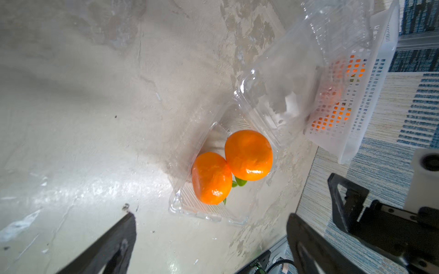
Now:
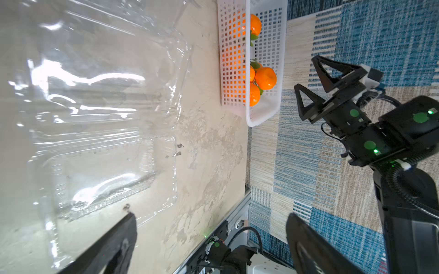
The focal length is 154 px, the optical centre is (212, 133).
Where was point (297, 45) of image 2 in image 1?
[391, 98]
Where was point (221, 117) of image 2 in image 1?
[299, 145]
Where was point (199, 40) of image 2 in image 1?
[309, 72]
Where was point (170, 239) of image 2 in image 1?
[233, 245]
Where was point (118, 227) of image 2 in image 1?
on the gripper
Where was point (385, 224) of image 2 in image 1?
out of view
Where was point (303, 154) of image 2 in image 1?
hidden
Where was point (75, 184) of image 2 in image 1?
hidden
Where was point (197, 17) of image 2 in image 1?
[315, 53]
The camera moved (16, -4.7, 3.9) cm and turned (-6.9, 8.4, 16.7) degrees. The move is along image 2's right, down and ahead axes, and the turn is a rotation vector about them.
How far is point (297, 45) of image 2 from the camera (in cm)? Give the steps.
In image 1: (391, 98)
Lens distortion: small, but non-square pixels can throw off triangulation
Estimated depth ≈ 51.1 cm
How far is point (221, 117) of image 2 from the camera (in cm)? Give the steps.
In image 1: (299, 145)
Lens distortion: small
Corrected for the turn = (299, 145) rotated by (6.9, -8.4, -16.7) degrees = (269, 106)
Disparity in x = 269 - 221 = 48 px
Pixels from centre = 269 - 212 = 57 px
Depth = (focal length × move right - pixels from centre × move ahead) / disparity = (154 × 16 - 57 × 3.9) / 48 = (2464 - 222.3) / 48 = 2241.7 / 48 = 46.7 cm
